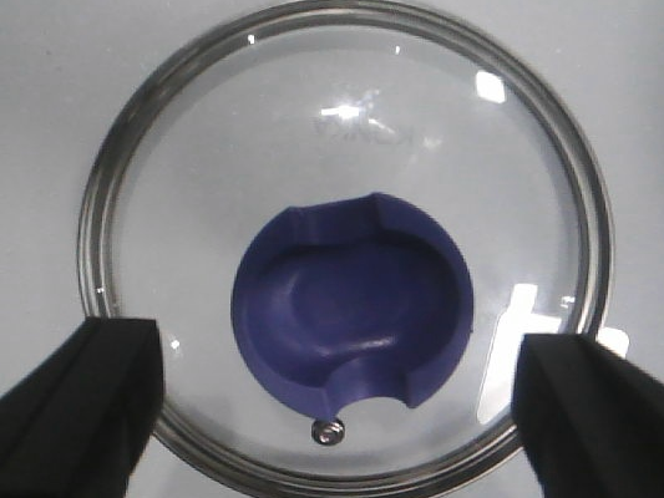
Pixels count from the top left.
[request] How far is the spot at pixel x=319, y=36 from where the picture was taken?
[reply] About 198 millimeters
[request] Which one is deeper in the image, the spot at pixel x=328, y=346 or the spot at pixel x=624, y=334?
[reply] The spot at pixel x=624, y=334
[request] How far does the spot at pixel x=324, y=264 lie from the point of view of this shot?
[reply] About 162 millimeters
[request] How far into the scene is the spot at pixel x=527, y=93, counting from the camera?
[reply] About 196 millimeters
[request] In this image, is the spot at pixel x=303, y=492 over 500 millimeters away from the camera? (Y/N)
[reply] N
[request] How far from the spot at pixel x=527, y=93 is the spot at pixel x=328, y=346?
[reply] About 105 millimeters
